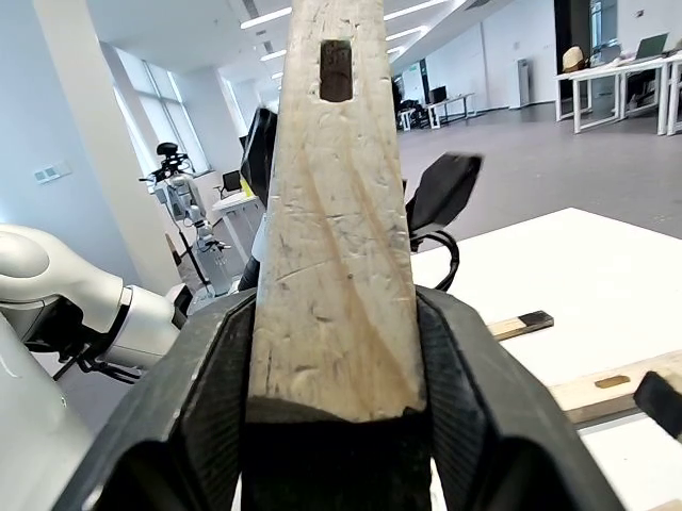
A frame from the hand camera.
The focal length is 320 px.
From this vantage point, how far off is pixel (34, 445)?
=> roughly 233 mm
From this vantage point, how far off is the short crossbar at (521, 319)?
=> roughly 434 mm
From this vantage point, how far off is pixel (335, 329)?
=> roughly 74 mm
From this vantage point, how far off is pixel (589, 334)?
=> roughly 393 mm
